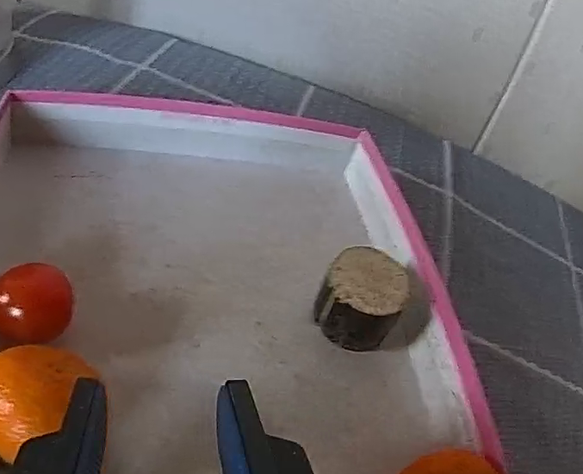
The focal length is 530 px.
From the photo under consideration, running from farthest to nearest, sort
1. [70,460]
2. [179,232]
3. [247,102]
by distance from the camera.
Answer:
1. [247,102]
2. [179,232]
3. [70,460]

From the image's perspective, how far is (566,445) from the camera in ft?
0.720

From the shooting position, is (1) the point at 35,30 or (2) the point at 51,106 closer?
(2) the point at 51,106

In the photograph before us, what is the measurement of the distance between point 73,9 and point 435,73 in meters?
0.290

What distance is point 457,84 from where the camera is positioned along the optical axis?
0.368m

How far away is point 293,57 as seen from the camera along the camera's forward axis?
38.0 centimetres

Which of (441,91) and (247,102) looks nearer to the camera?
(247,102)

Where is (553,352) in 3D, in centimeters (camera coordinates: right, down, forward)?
(14.7, 6.0, 26.1)

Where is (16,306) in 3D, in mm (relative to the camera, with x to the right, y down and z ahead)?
(-90, 23, 156)

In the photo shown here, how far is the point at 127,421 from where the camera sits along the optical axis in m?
0.163

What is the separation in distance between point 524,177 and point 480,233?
0.123 metres

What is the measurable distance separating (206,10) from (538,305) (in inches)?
11.89

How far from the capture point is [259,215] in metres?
0.256

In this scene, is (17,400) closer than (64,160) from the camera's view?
Yes

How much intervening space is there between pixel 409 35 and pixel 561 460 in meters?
0.283

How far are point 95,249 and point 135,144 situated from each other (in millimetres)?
73

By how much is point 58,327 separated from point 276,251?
108 millimetres

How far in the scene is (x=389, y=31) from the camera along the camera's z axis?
1.166ft

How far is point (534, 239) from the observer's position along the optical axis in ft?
1.093

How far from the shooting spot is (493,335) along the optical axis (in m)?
0.254

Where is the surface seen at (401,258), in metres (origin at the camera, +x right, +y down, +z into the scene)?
(0.052, 0.009, 0.242)

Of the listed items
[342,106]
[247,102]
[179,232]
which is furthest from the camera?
[342,106]

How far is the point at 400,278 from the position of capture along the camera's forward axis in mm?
214
